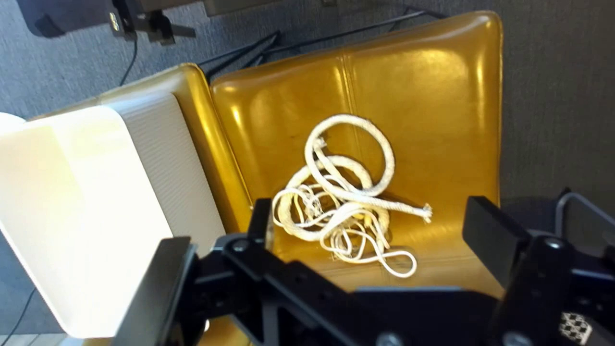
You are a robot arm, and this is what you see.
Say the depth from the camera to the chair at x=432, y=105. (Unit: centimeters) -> I'd estimate 55.8 cm.
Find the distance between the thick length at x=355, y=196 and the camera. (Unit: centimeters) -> It's 60.9 cm away.
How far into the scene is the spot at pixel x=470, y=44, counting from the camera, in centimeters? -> Maybe 51.8 cm.
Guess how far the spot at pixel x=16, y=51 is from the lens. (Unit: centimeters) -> It's 134.2 cm away.
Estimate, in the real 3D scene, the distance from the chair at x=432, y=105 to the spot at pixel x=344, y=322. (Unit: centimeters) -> It's about 53.7 cm.
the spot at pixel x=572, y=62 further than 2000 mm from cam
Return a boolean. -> False
